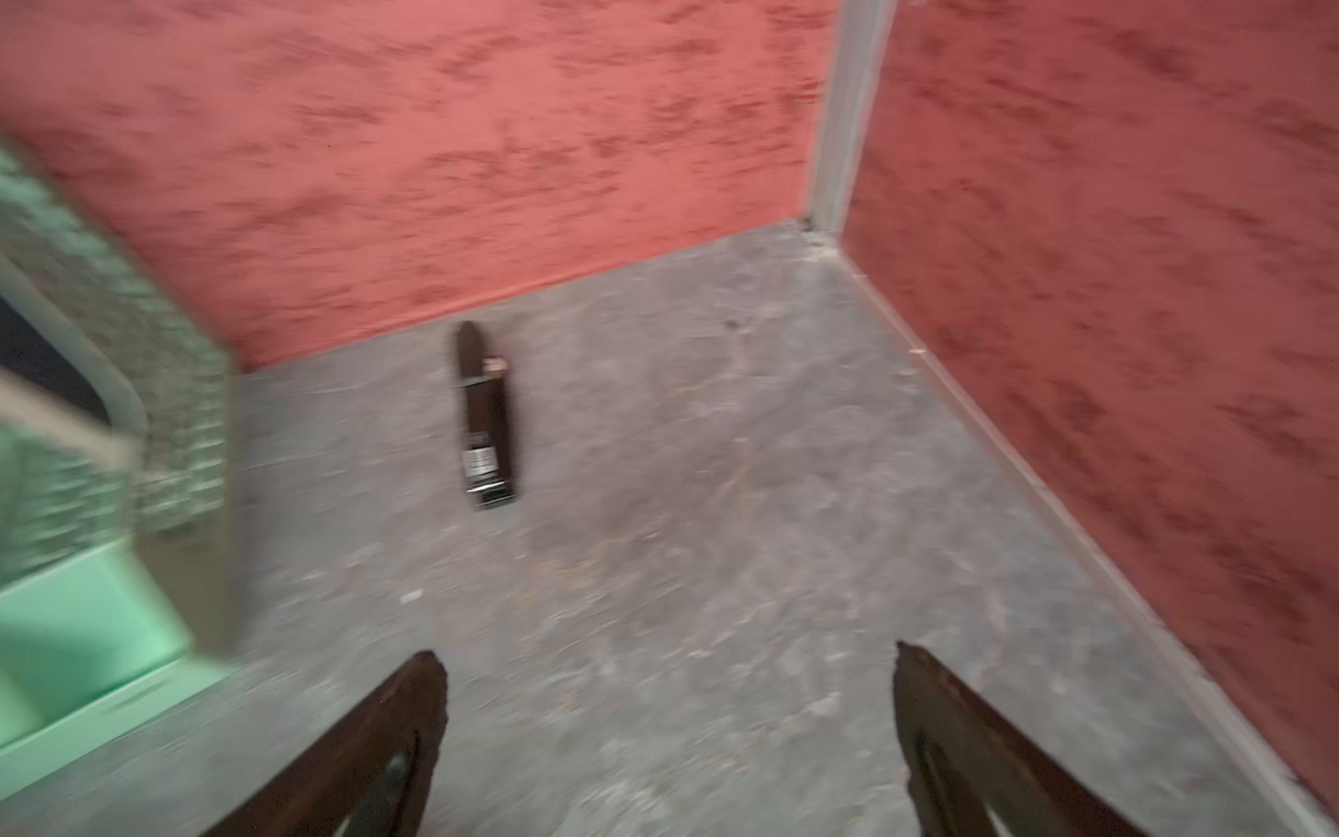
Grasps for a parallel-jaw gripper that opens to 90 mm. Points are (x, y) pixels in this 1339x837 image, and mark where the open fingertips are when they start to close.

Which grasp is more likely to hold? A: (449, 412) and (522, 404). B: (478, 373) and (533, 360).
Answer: A

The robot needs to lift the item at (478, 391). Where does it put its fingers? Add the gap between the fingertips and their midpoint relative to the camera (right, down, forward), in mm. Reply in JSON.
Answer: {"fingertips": [[458, 422], [516, 407]], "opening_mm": 50, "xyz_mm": [-147, 4, 400]}

